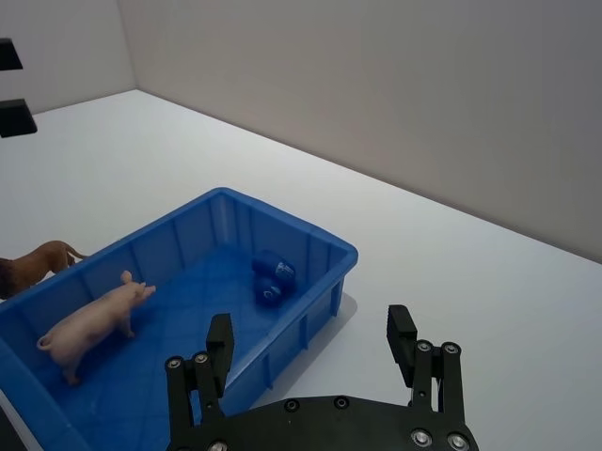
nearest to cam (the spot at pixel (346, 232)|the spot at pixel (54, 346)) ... the spot at pixel (54, 346)
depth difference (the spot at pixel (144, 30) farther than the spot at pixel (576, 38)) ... 16.7 inches
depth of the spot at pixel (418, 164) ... 20.8 inches
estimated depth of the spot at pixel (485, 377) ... 12.1 inches
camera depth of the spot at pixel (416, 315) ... 14.1 inches
